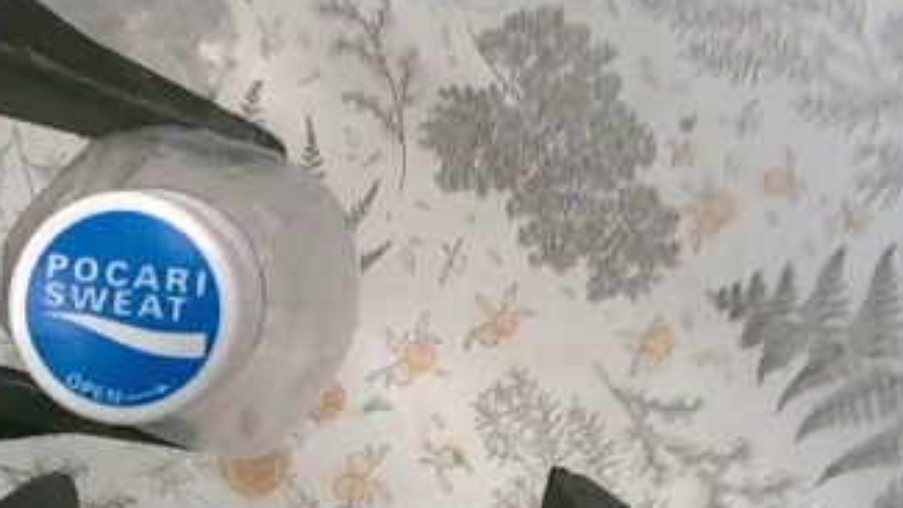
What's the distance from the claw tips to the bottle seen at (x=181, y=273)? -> I estimate 0.037 m.
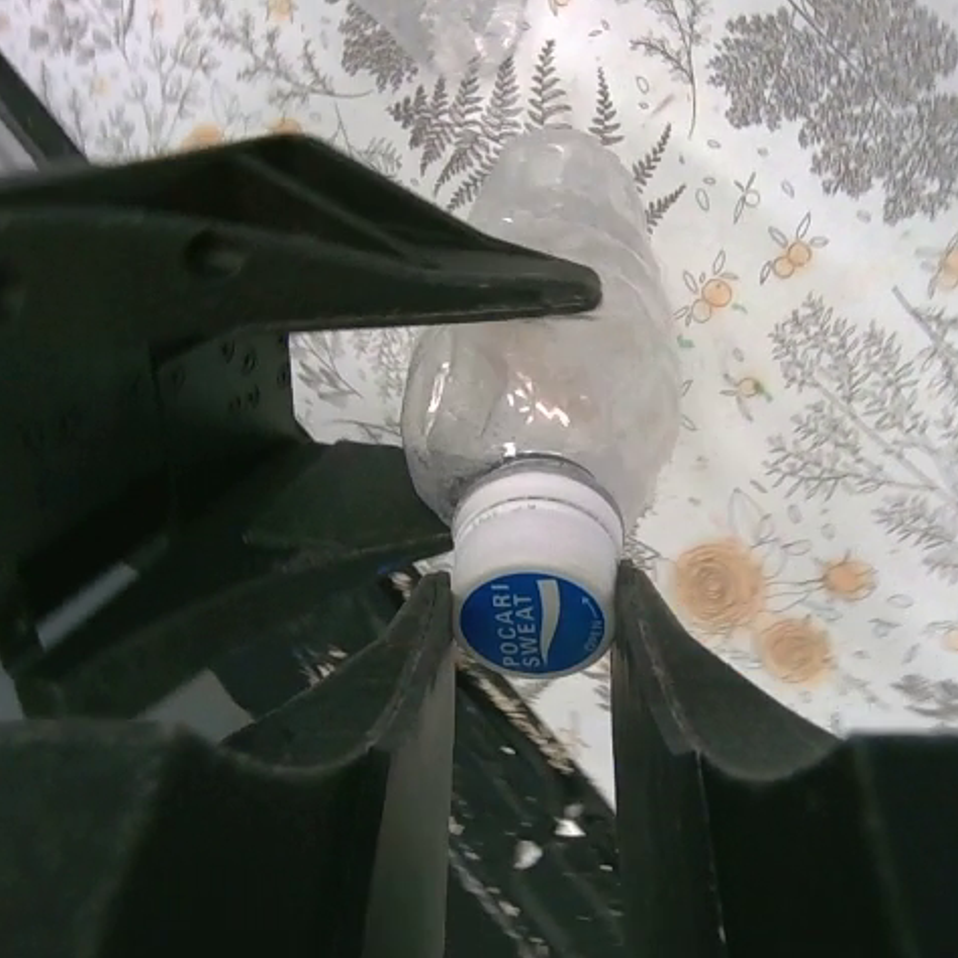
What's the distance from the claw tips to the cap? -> I estimate 0.023 m.
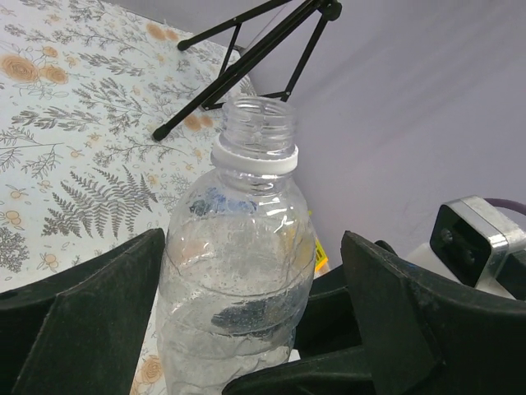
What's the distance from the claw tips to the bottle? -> I estimate 0.018 m.
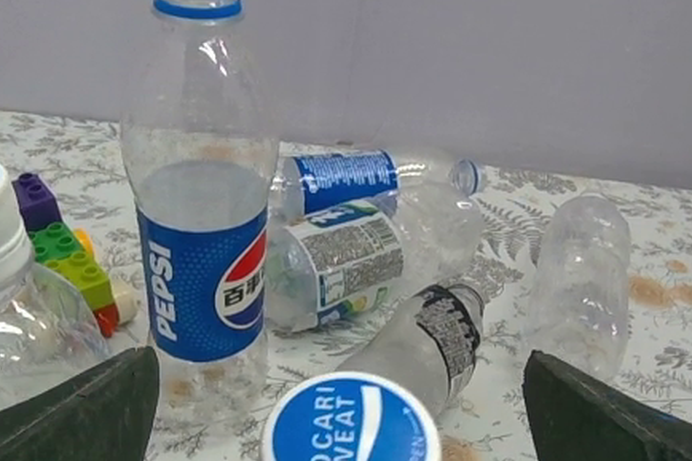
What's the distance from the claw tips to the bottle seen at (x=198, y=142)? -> I estimate 0.125 m.
